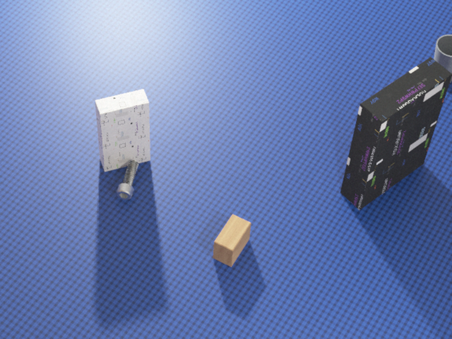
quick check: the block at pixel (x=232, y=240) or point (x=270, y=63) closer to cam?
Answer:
block at pixel (x=232, y=240)
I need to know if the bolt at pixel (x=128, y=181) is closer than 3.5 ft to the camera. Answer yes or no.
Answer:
no
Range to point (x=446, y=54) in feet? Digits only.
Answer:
7.2
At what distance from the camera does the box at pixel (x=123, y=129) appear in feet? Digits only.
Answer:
6.6
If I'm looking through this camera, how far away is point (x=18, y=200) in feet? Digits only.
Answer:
6.7
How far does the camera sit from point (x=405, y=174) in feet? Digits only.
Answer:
6.9
